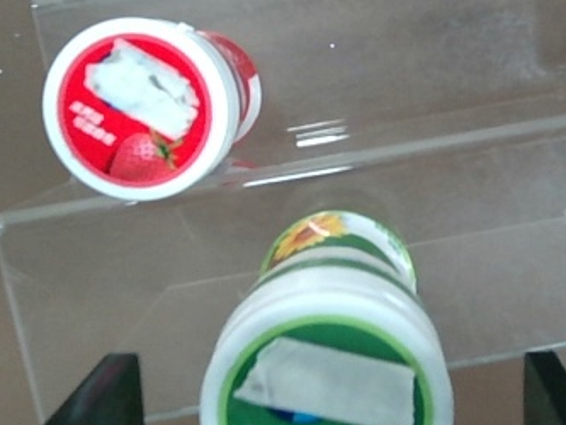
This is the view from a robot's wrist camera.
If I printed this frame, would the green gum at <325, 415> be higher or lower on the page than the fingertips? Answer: lower
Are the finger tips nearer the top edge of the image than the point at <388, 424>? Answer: yes
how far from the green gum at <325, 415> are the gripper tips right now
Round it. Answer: around 2 centimeters
